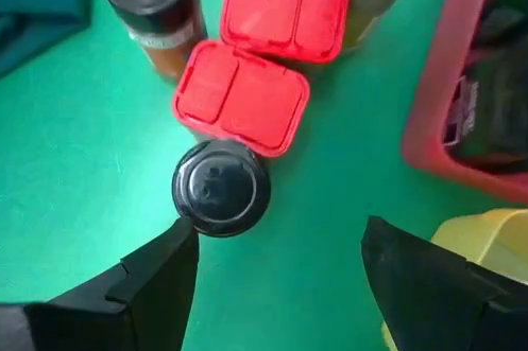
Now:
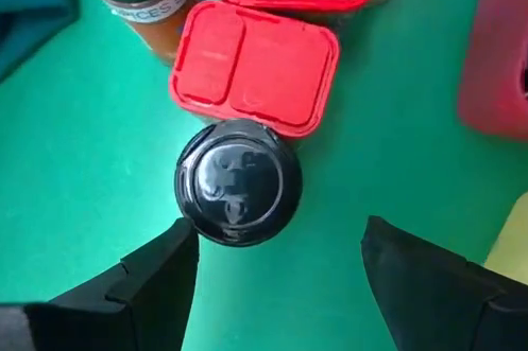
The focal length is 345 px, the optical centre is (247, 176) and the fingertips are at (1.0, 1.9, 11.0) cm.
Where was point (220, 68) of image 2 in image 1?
[215, 95]
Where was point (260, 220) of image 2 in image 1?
[235, 218]
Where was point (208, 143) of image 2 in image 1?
[201, 156]
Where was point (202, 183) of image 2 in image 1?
[194, 187]
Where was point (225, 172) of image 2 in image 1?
[213, 180]
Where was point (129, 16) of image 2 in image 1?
[144, 41]
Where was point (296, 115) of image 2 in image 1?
[271, 139]
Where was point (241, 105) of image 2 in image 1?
[229, 127]
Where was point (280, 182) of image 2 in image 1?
[254, 191]
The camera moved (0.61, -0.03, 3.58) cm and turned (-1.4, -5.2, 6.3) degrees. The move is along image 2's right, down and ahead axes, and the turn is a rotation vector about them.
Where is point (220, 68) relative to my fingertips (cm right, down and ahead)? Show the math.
Match in image 1: (215, 95)
Lens distortion: small
With the camera's turn undone = (215, 95) rotated by (1.4, 5.2, -6.3) degrees = (237, 89)
Parallax in y = 89 - 68 = 21 px
Pixels from centre = 89 - 176 = -87 px
Depth = (focal length * move down - pixels from centre * move ahead) / parallax = (345 * (-0.03) - (-87) * 3.58) / 21 = (-10.35 - (-311.46)) / 21 = 301.11 / 21 = 14.3 cm
Right of the camera = (x - centre x) * depth / focal length = (220 - 247) * 14.3 / 345 = -1.1 cm
Down from the camera = (y - centre y) * depth / focal length = (68 - 176) * 14.3 / 345 = -4.5 cm
From the fingertips = (right, down, depth) - fingertips = (-1.1, -4.5, 14.3) - (1.0, 1.9, 11.0) = (-2.1, -6.4, 3.3) cm
Between the fingers? no
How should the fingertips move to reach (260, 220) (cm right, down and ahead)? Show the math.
Match in image 1: (235, 218)
Lens distortion: small
With the camera's turn undone = (235, 218) rotated by (1.4, 5.2, -6.3) degrees = (270, 209)
Parallax in y = 209 - 220 = -11 px
Pixels from centre = 209 - 176 = 33 px
Depth = (focal length * move down - pixels from centre * move ahead) / parallax = (345 * (-0.03) - 33 * 3.58) / (-11) = (-10.35 - 118.14) / (-11) = -128.49 / (-11) = 11.7 cm
Right of the camera = (x - centre x) * depth / focal length = (260 - 247) * 11.7 / 345 = 0.4 cm
Down from the camera = (y - centre y) * depth / focal length = (220 - 176) * 11.7 / 345 = 1.5 cm
From the fingertips = (right, down, depth) - fingertips = (0.4, 1.5, 11.7) - (1.0, 1.9, 11.0) = (-0.6, -0.4, 0.7) cm
Between the fingers? maybe
